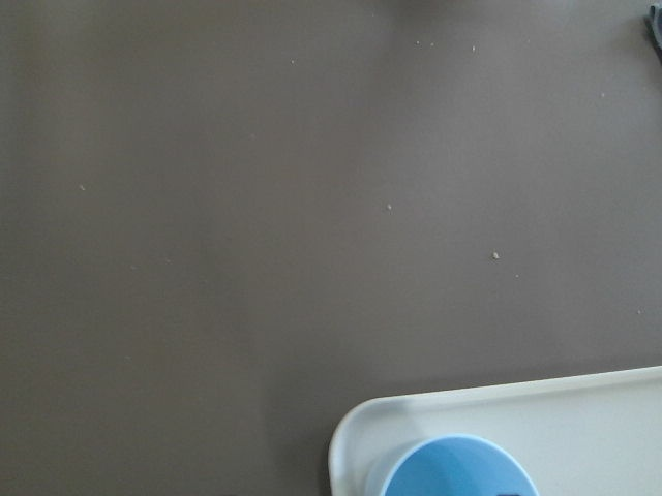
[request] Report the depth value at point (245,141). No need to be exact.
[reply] around 338 millimetres
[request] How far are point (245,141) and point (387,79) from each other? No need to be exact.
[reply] around 120 millimetres
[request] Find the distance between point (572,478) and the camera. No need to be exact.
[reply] around 294 millimetres
